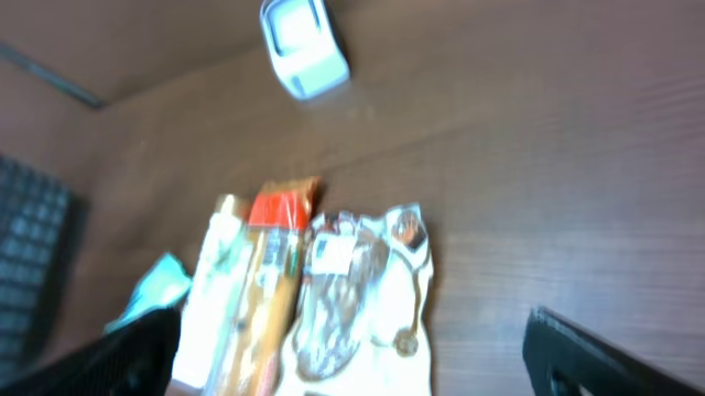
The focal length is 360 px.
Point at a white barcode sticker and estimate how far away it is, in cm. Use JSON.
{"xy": [334, 246], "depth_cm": 33.6}
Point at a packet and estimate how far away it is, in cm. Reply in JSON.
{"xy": [356, 351], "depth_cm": 30.4}
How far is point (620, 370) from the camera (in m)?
0.062
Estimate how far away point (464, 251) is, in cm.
30.8
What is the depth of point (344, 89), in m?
0.453
